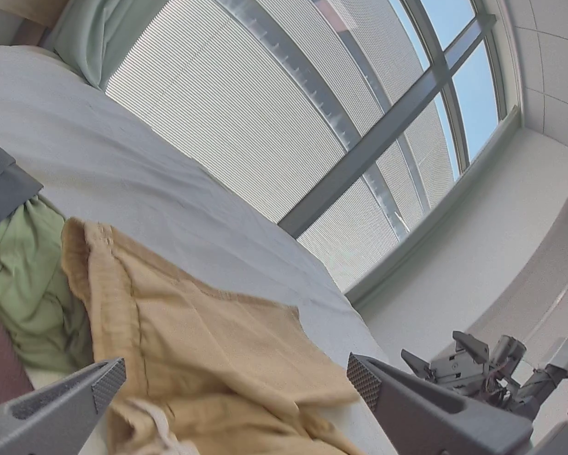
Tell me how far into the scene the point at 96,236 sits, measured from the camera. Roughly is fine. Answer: 127 mm.
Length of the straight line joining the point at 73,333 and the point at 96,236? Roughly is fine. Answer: 69 mm.
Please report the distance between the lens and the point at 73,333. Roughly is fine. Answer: 108 mm.
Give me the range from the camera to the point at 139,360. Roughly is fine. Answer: 109 mm.
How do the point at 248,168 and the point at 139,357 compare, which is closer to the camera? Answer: The point at 139,357.
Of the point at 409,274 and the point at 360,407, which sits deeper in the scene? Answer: The point at 409,274.
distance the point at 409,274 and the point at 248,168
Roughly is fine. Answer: 1653 mm.
